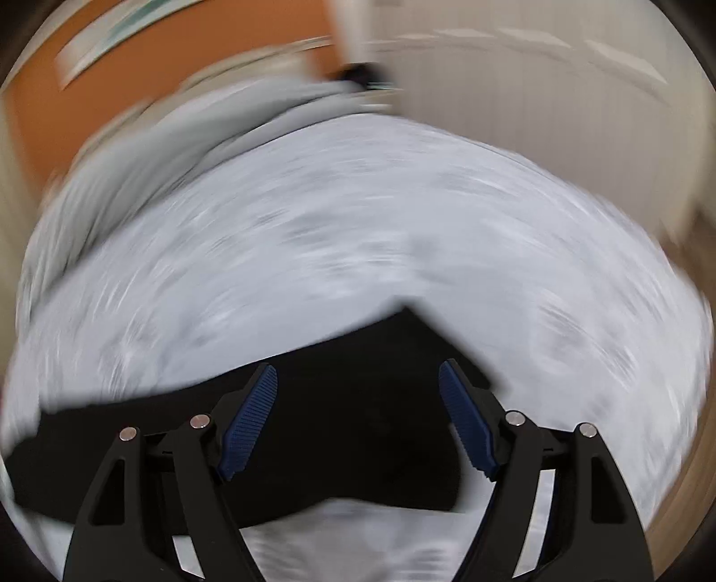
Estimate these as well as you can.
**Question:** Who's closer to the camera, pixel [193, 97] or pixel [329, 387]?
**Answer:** pixel [329, 387]

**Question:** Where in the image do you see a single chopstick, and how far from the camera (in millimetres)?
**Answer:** The camera can't see the single chopstick from here.

